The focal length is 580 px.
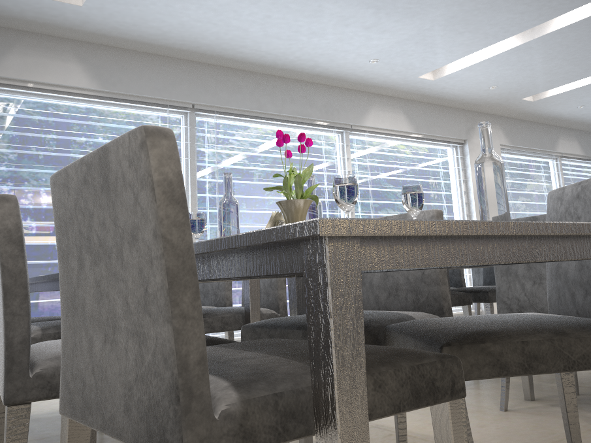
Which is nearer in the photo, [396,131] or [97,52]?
[97,52]

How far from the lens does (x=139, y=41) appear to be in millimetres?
4518

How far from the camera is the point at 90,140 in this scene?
458 centimetres

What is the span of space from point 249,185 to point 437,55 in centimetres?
210

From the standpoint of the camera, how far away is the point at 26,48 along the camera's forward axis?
422 centimetres

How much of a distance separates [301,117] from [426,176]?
6.16 ft

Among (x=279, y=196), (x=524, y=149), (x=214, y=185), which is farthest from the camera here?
(x=524, y=149)

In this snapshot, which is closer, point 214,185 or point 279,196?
point 214,185

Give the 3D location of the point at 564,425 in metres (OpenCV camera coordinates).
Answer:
(0.67, 0.50, 1.47)

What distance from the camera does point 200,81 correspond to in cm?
500

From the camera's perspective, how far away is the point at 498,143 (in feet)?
23.8

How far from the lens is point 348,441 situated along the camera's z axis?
2.14 feet

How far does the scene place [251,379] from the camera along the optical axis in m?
0.73

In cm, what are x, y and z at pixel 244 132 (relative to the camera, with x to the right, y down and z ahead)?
(-48, -84, 538)

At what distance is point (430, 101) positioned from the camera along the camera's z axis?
21.5 ft

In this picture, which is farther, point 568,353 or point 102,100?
point 102,100

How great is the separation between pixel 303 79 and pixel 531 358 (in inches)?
191

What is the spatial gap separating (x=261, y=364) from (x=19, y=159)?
13.4 ft

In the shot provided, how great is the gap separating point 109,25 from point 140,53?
51cm

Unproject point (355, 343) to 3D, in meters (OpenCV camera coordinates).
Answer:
(0.07, 0.14, 0.67)

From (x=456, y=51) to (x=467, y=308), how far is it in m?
2.80

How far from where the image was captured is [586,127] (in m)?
8.26

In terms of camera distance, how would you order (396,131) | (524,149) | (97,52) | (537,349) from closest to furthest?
(537,349) < (97,52) < (396,131) < (524,149)
